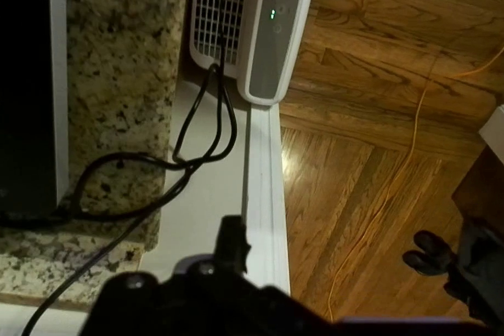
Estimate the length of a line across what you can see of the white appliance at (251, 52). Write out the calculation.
Physical size ≈ 24.1 cm
Opposite edges: (190, 52), (297, 52)
Size in the image = 297 − 190 = 107 px
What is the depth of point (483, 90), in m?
1.465
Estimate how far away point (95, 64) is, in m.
0.386
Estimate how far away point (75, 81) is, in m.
0.397
